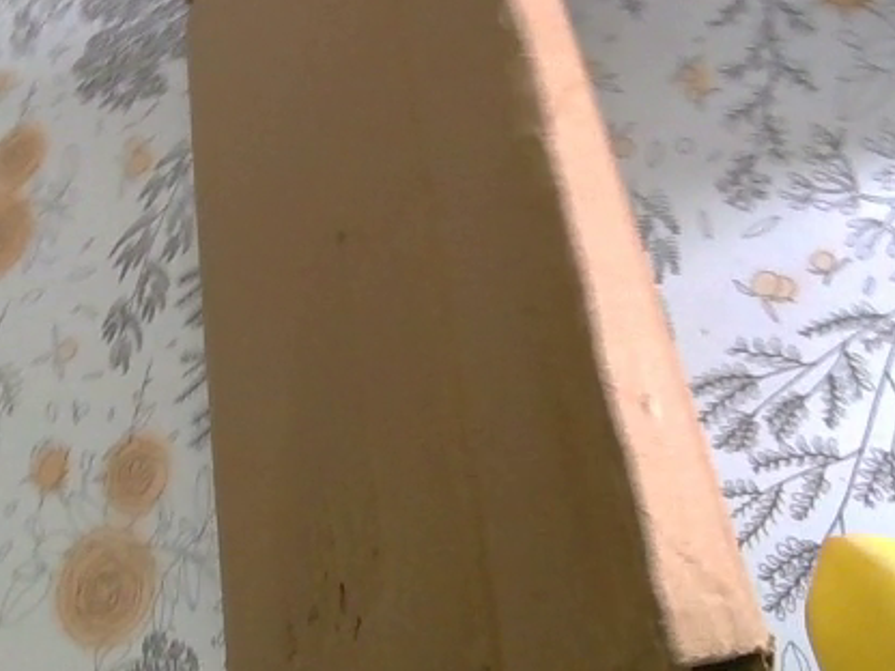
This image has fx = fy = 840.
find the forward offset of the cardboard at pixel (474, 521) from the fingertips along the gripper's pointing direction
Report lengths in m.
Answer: 0.037 m
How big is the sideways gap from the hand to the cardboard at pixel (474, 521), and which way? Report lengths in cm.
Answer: right by 1.5 cm
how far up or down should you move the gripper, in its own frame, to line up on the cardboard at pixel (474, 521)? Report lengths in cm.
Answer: down by 2.3 cm
